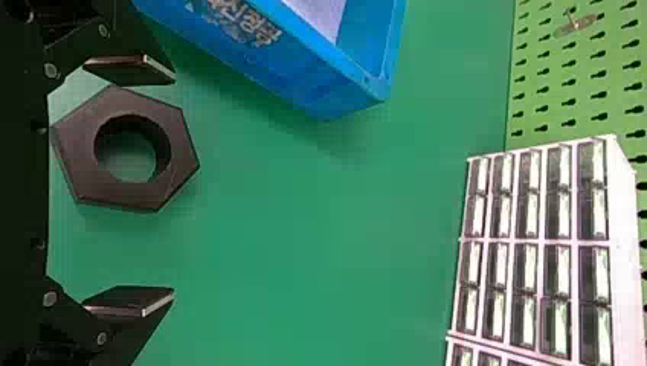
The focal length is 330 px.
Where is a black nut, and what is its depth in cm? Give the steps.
Position in the image: (119, 110)
Opposite edges: (102, 90), (149, 211)
Size in pixels = sqrt((149 - 102)^2 + (211 - 90)^2) = 130 px
Real size ≈ 9.1 cm
Depth = focal length * real size / size in pixels = 330 * 9.1 / 130 = 23.1 cm
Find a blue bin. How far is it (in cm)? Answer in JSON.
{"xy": [328, 72], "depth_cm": 31.3}
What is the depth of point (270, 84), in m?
0.347
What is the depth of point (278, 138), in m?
0.379
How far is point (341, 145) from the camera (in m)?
0.439
